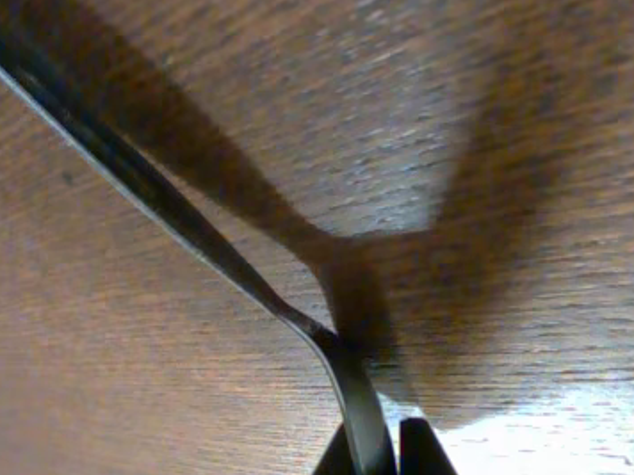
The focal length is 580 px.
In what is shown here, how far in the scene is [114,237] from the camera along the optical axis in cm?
10.7

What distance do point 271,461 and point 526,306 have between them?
9.6cm

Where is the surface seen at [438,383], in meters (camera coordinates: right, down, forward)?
(0.019, 0.023, 0.088)

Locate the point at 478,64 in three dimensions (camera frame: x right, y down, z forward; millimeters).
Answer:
(15, -16, 52)

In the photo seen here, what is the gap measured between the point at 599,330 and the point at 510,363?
1.5 cm

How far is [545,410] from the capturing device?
0.079m

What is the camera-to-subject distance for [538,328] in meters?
0.069

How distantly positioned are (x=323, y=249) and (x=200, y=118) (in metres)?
0.023

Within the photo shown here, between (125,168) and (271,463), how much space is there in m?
0.089

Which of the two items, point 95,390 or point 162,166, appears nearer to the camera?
point 162,166

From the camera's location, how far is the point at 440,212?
0.065m

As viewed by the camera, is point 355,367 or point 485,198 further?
point 355,367

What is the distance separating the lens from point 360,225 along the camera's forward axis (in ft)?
0.241

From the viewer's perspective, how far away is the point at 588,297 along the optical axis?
0.205 ft

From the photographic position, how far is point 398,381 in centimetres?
9.3

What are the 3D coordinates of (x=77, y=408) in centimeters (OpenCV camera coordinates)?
(-7.5, 5.5, 19.4)

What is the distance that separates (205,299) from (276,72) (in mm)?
53

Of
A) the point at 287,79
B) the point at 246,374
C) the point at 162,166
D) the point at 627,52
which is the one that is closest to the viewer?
the point at 627,52

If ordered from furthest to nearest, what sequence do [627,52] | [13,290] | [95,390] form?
[95,390], [13,290], [627,52]

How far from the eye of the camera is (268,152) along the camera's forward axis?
0.240 feet

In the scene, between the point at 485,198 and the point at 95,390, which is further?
the point at 95,390

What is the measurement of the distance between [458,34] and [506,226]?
0.022 meters

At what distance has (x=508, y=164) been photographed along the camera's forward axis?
0.057 meters
